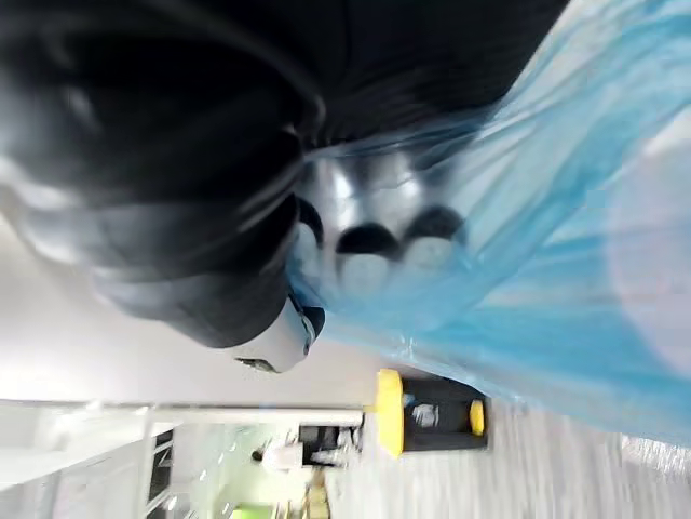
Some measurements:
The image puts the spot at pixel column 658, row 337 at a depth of 0.17m.
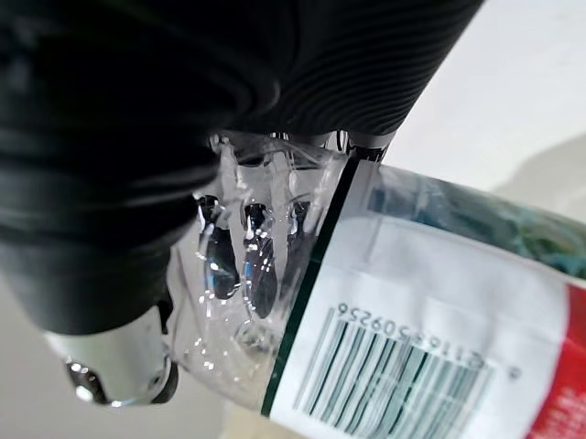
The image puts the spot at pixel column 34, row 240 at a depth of 0.05m.
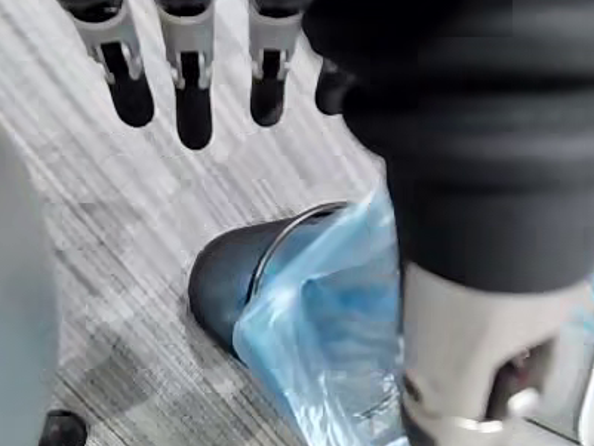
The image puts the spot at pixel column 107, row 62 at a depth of 0.13m.
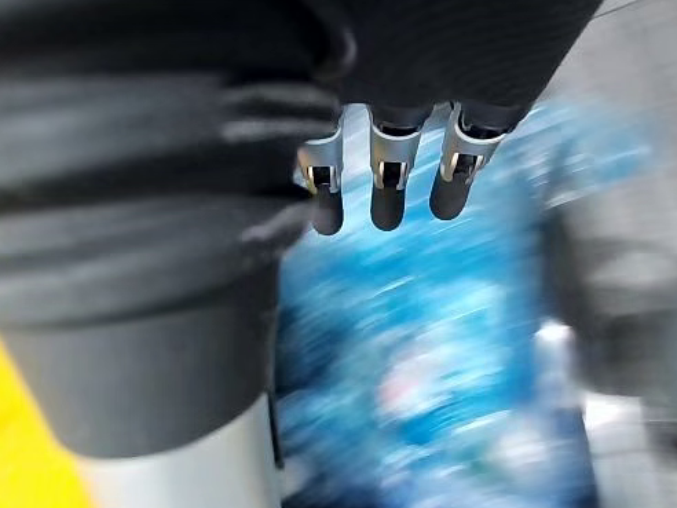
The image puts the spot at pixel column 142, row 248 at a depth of 0.05m.
